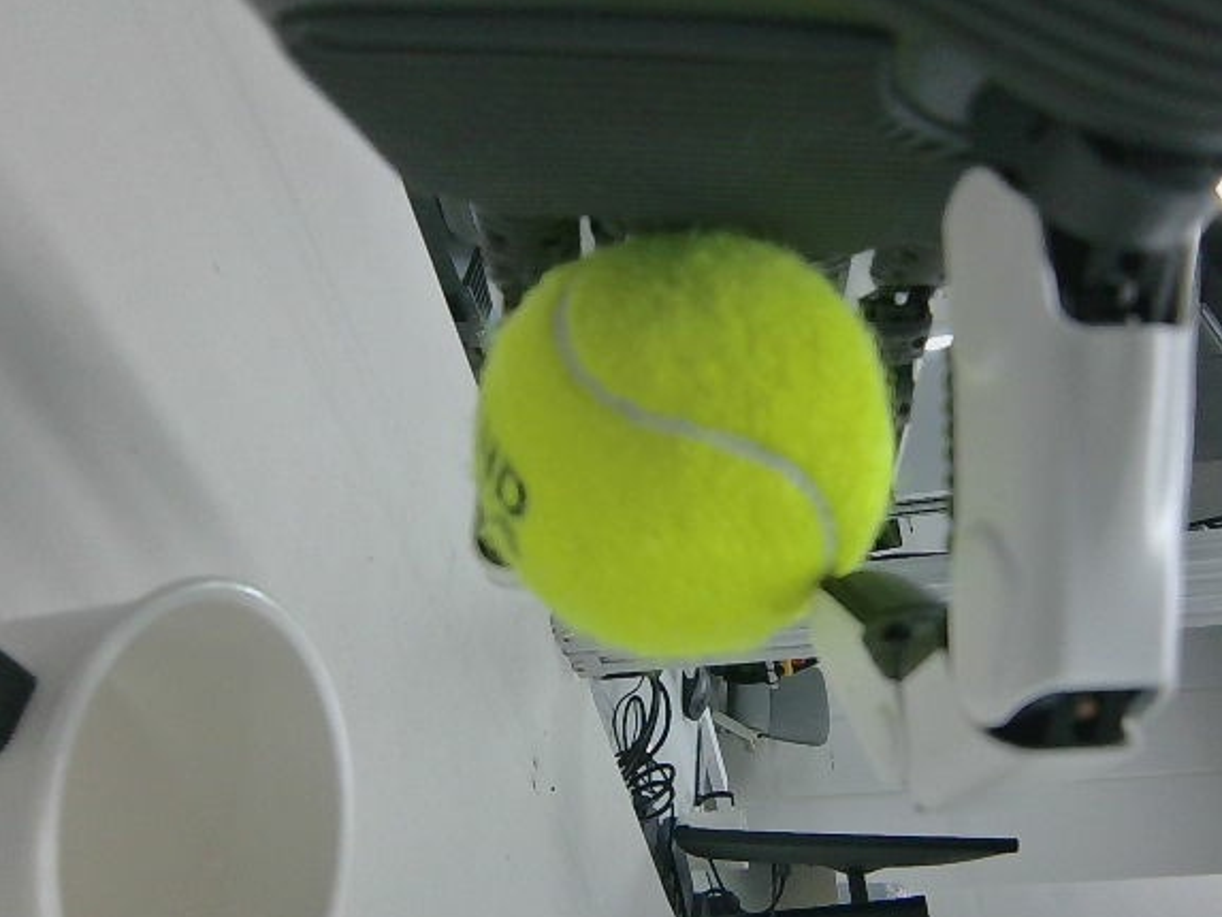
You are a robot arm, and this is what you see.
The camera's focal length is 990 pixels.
Operator: Suppose two copies of the cup slid sideways at the same speed in opposite directions. Which way, left or right, is the one that exits the photo last going?
Robot: right
Operator: If the gripper were lined up over the ball but meant to reach the cup, which way should it shift in the image, left or right?
Robot: left
Operator: Would a student be correct in claiming the camera is closer to the ball than to the cup?
Robot: yes
